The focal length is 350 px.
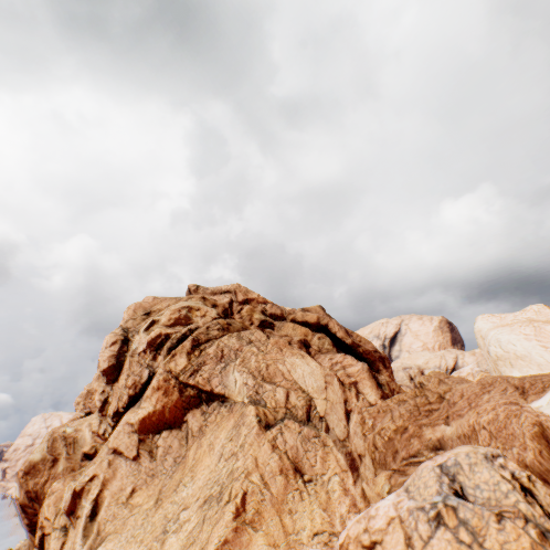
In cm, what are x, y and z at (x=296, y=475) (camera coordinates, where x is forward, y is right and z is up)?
(2210, 127, -1231)

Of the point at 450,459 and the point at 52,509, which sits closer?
the point at 450,459

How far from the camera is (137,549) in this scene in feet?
64.2

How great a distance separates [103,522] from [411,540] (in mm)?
17014

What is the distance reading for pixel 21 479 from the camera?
3667cm

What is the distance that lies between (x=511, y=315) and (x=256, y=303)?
87.4 ft

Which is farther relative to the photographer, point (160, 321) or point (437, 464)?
point (160, 321)

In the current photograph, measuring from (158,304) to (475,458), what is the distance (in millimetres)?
28125

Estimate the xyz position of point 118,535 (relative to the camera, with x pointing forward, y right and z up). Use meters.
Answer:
(20.40, -8.79, -14.67)

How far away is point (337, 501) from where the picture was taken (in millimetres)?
21527

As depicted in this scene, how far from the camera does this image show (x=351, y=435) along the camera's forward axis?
2652 centimetres

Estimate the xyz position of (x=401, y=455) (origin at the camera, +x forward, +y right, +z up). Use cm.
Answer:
(2399, 831, -1205)

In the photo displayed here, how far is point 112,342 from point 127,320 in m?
2.88

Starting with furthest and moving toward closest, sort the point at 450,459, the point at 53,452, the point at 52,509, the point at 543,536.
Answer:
the point at 53,452
the point at 52,509
the point at 450,459
the point at 543,536

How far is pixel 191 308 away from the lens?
105 ft

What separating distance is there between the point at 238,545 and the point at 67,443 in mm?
25435

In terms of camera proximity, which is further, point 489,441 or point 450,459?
point 489,441

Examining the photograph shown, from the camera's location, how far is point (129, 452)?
78.9 feet

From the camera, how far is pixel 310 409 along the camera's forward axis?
2672 cm

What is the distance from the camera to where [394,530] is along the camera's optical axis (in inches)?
663

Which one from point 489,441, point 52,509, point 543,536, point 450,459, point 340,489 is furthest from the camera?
point 52,509

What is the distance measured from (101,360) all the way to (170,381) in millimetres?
6932

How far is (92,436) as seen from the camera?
112ft
